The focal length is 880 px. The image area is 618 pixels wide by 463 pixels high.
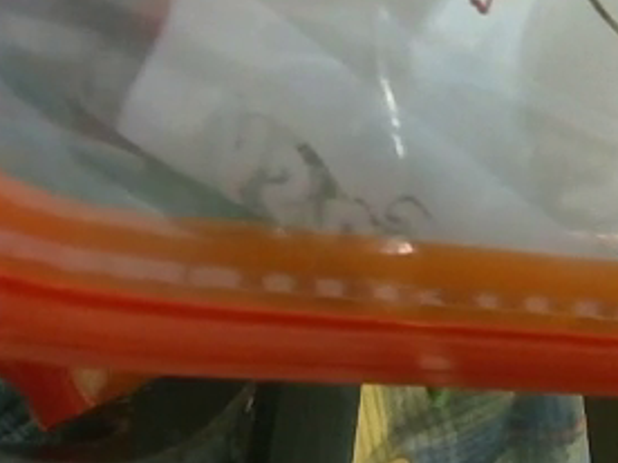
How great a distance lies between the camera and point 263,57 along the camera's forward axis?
100 millimetres

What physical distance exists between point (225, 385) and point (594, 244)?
0.137 feet

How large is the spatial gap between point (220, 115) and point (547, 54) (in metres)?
0.039

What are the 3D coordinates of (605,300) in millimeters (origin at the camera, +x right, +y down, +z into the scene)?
(29, 7, 84)

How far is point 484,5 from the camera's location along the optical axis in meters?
0.101

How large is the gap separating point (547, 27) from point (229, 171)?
0.136 feet

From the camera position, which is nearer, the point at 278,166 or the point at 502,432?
the point at 278,166

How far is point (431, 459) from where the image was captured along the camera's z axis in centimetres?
22.6

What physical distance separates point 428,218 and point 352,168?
0.010m

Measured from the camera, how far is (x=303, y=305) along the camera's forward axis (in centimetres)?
8.1

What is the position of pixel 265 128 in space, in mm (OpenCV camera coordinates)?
(-5, -11, 98)

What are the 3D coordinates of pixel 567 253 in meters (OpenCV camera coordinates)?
(0.028, 0.003, 0.092)

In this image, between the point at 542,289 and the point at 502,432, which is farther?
the point at 502,432

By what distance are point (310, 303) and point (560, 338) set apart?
24 millimetres

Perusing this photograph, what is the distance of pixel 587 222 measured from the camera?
9.6 cm

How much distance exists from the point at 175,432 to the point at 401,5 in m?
0.053

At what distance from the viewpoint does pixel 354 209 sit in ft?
0.312

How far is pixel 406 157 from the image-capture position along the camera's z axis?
3.78 inches

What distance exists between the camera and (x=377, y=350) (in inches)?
3.17

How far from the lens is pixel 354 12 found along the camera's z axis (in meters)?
0.101
